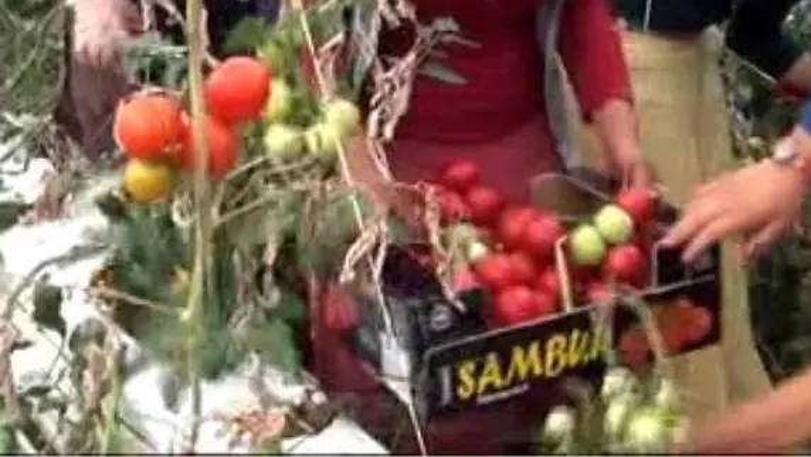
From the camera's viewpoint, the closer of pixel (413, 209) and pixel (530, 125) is pixel (413, 209).
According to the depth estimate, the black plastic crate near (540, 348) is 3.13 m from the camera.
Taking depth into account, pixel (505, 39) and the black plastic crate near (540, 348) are 0.87 m apart.
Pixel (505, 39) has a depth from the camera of 3.92 m.
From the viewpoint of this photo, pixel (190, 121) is 2.90 m away.
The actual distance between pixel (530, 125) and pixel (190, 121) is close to 1.15 m.
